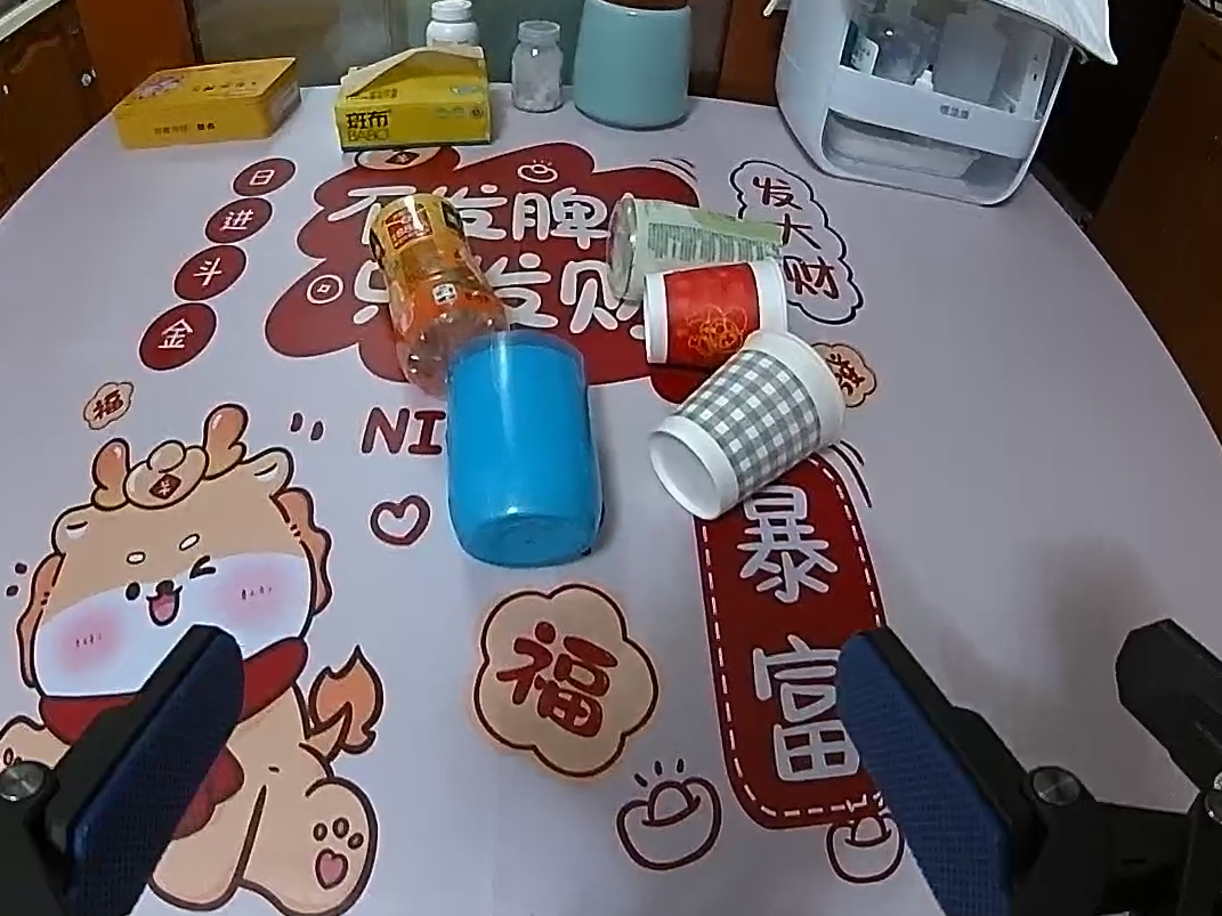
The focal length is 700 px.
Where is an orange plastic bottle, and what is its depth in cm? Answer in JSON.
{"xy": [430, 289], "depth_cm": 36.1}
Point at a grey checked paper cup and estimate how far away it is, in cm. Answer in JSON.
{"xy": [746, 419], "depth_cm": 31.7}
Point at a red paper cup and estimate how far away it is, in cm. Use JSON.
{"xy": [715, 325], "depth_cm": 37.3}
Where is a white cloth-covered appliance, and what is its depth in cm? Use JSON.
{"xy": [925, 39], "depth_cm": 47.2}
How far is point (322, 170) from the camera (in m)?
0.555
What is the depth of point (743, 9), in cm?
61.3
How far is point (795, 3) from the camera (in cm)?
53.5
